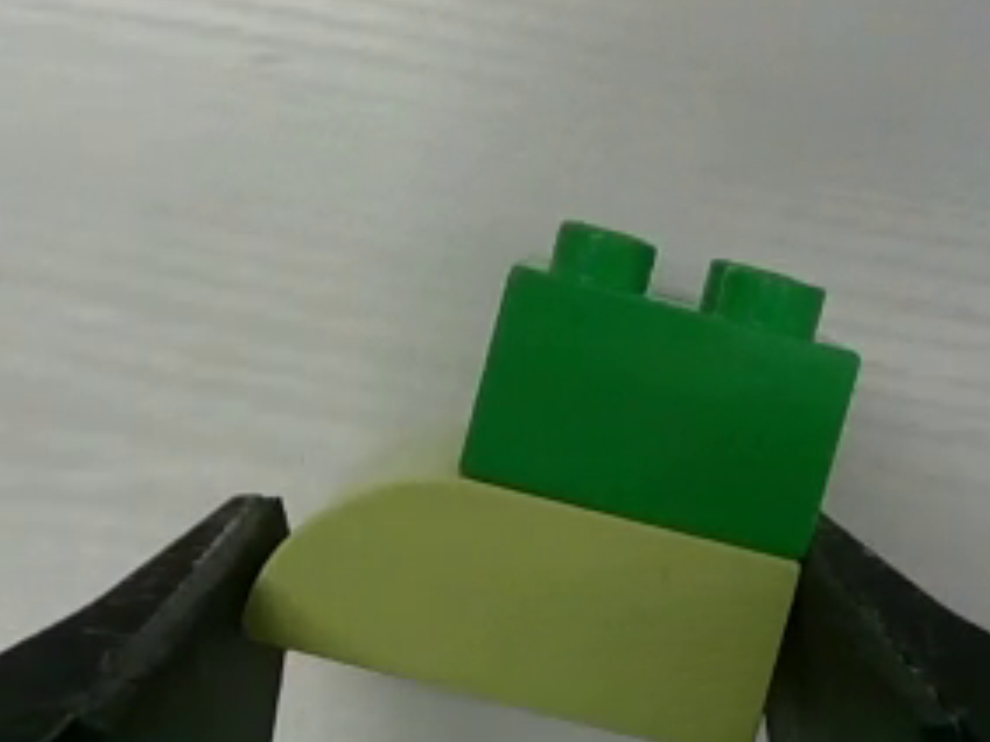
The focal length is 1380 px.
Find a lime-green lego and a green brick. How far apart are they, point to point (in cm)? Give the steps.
Lime-green lego: pixel (522, 628), depth ≈ 12.3 cm
Green brick: pixel (659, 407), depth ≈ 12.1 cm
Difference across the image ≈ 2.3 cm
Depth difference = 12.3 − 12.1 = 0.2 cm
Straight-line distance = √(difference across the image² + depth difference²) = √(2.3² + 0.2²) = 2.3 cm
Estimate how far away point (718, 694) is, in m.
0.122
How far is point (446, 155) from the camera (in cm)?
17.5
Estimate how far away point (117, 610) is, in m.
0.109
